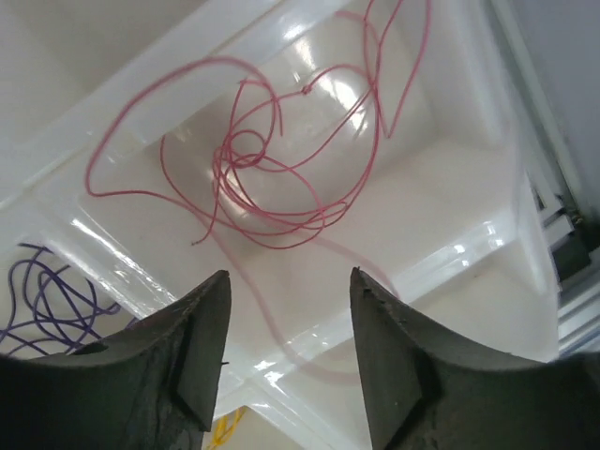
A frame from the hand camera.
Question: Operator check: the white divided tray at pixel (442, 217) left or right of TCP?
Answer: right

Question: How far forward along the tool axis does the white divided tray at pixel (442, 217) sit relative to the gripper's fingertips, in metres?
Answer: 0.028 m

